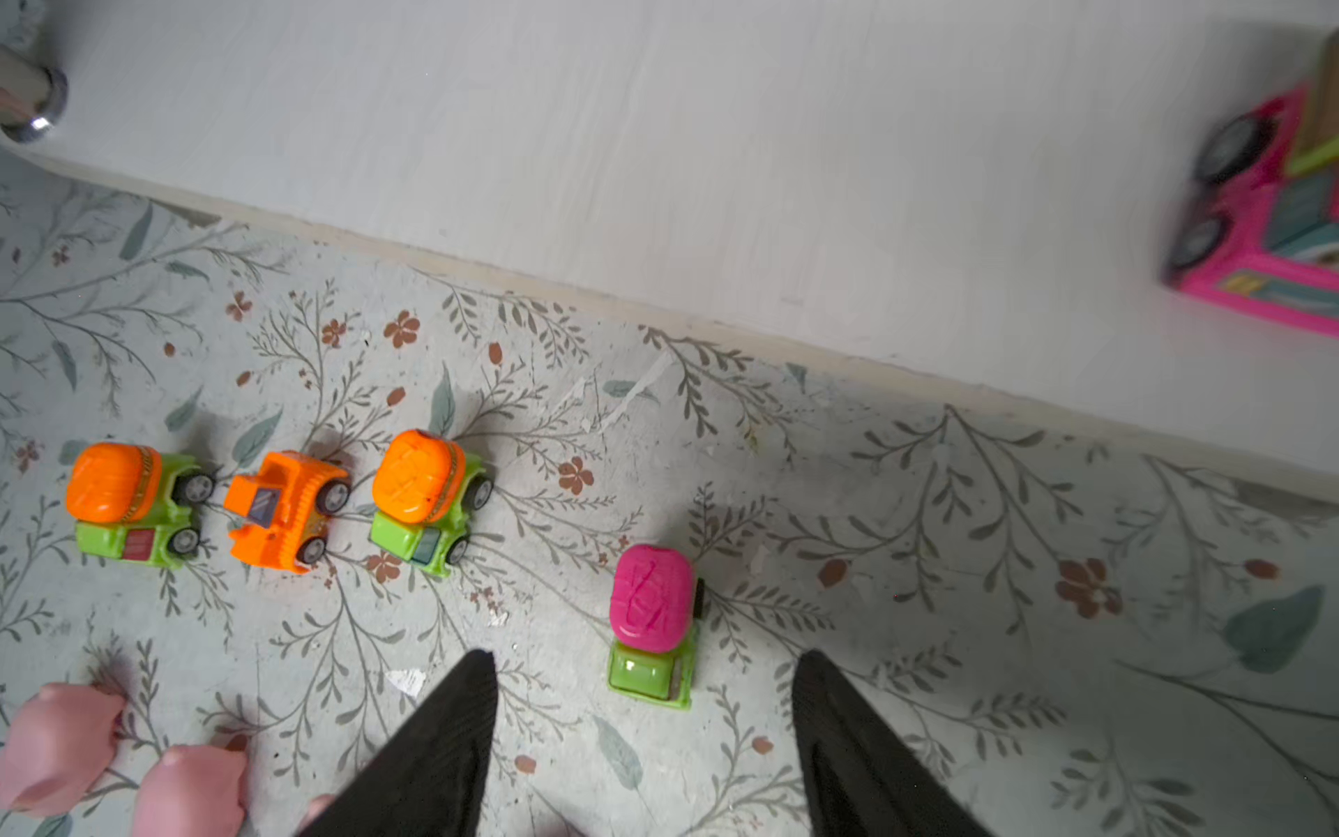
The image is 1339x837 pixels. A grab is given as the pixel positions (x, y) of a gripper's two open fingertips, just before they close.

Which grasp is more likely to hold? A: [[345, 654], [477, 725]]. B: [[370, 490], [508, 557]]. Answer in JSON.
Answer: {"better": "B", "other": "misses"}

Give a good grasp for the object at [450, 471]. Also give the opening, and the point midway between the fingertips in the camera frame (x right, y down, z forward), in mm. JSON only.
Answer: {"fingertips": [[407, 573], [485, 426]], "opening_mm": 61, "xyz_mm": [-79, 34, 188]}

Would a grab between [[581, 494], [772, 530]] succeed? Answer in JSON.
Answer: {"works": false, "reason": "slips"}

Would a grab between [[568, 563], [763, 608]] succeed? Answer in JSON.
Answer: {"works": true}

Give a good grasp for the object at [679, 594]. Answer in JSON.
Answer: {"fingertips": [[593, 609], [728, 626]]}

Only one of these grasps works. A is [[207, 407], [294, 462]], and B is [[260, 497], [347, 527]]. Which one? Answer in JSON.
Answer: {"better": "B", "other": "finger_hits_object"}

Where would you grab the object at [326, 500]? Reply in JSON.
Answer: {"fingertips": [[272, 614], [338, 416]]}

